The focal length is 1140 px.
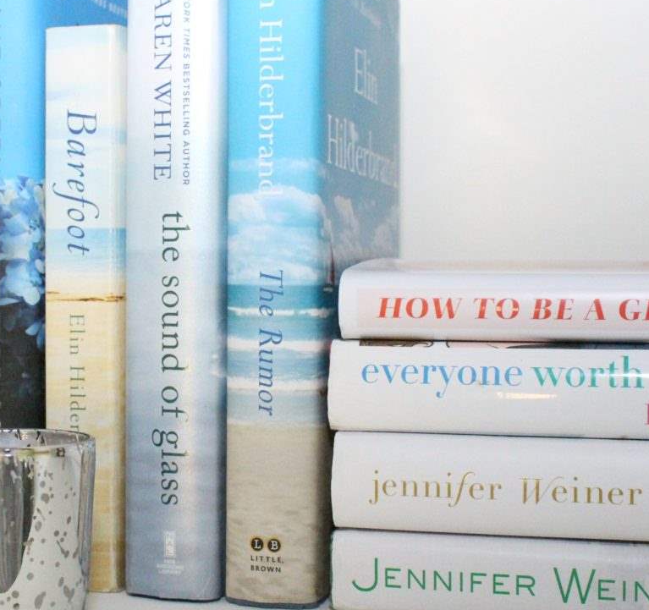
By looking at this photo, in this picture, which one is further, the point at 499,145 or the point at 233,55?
the point at 499,145

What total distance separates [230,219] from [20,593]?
0.70 ft

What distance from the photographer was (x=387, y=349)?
0.58m

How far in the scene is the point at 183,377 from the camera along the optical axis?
1.95 ft

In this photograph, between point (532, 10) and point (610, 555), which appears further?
point (532, 10)

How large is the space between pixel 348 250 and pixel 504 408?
0.13m

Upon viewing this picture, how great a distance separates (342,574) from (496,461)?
0.32 ft

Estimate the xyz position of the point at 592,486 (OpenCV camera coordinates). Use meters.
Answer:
(0.13, 0.09, 0.56)

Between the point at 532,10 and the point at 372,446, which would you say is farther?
the point at 532,10

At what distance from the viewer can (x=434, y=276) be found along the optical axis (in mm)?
589

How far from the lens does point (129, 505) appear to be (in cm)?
61

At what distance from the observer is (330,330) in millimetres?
609

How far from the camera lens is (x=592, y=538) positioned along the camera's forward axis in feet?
1.84

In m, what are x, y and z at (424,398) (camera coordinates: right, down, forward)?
(0.05, 0.05, 0.57)

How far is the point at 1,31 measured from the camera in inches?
24.6

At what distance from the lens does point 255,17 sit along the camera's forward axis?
584 mm

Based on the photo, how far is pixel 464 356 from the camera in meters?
0.57

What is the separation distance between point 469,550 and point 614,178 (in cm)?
32

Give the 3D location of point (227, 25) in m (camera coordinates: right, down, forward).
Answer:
(-0.05, -0.15, 0.60)

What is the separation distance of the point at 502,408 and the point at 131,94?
0.83 ft

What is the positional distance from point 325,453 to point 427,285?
104mm
